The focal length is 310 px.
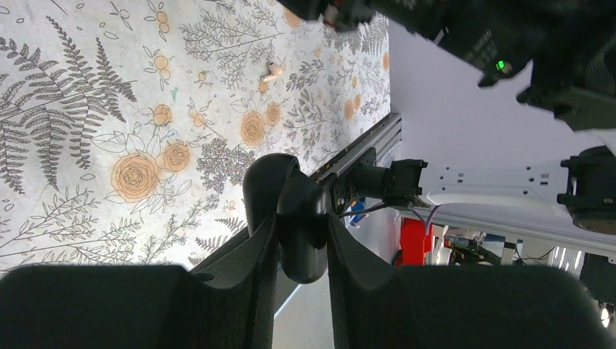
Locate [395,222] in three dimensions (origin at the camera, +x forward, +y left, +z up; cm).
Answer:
(93.0, -25.6, -13.2)

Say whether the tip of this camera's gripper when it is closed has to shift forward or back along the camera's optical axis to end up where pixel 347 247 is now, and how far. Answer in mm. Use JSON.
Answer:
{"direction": "back", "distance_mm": 50}

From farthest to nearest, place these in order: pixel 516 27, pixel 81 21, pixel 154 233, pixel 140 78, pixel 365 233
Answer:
pixel 365 233 > pixel 154 233 > pixel 140 78 > pixel 81 21 > pixel 516 27

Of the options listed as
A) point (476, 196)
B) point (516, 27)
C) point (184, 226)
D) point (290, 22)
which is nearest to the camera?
point (516, 27)

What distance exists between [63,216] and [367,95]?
550 millimetres

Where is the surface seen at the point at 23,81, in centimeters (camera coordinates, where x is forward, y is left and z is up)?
(19.1, 17.7, 5.9)

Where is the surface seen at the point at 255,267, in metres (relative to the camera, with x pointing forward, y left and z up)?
(0.082, 0.014, -0.023)

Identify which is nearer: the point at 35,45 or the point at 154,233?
the point at 35,45

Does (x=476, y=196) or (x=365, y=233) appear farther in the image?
(x=365, y=233)

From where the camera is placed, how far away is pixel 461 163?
818 millimetres

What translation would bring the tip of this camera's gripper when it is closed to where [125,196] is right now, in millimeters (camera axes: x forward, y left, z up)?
(103, 148, 3)

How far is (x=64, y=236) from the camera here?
219 mm

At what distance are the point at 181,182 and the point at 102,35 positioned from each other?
0.435 feet

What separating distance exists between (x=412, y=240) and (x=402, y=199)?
0.487 metres

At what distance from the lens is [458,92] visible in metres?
0.746

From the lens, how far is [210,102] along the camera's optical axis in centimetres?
31.2

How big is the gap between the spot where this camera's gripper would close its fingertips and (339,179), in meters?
0.415

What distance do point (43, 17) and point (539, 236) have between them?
1.006 meters

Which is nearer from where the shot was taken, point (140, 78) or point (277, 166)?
point (277, 166)

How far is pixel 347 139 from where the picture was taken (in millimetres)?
592

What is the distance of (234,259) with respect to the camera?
0.089 metres

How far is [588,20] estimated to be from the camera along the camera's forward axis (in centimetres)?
16.7

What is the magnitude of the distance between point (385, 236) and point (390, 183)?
1.102 ft

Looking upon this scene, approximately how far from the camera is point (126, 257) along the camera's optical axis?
0.259 meters

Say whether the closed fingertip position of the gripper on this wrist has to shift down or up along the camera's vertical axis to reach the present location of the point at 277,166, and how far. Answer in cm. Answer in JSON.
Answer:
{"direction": "up", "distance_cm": 2.4}

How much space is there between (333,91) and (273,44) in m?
0.166

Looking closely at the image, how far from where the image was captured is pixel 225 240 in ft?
1.160
